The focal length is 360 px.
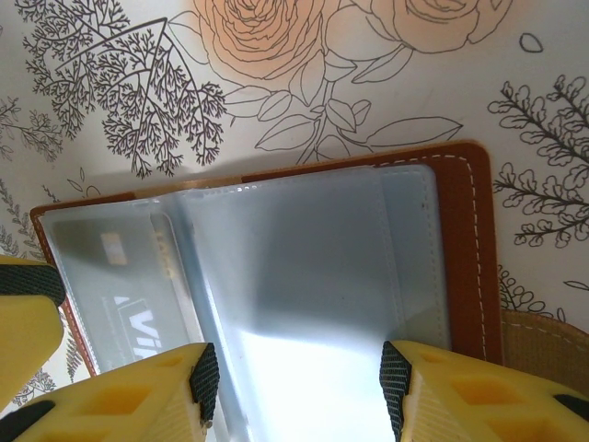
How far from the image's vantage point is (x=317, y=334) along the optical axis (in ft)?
0.324

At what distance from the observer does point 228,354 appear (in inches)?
4.47

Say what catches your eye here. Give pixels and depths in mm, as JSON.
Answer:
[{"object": "open brown card holder", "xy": [474, 239], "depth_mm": 78}]

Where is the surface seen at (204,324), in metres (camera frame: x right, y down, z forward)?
(-0.029, 0.033, 0.112)

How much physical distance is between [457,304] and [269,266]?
0.157 feet

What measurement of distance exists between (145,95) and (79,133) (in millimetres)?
35

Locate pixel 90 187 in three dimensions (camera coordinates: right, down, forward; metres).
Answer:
(-0.075, -0.012, 0.129)

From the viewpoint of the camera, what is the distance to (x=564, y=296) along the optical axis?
7.8 centimetres

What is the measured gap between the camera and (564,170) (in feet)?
0.233

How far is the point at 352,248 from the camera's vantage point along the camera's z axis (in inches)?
3.46

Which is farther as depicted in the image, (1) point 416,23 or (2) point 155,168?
(2) point 155,168

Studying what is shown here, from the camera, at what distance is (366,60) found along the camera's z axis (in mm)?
79

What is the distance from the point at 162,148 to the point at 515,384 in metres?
0.107

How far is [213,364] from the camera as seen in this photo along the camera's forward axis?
9.1cm

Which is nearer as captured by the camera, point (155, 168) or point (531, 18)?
point (531, 18)

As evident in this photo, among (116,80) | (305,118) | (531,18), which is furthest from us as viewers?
(116,80)

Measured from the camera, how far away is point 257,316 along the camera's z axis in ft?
0.342

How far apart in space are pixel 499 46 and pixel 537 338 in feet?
0.210
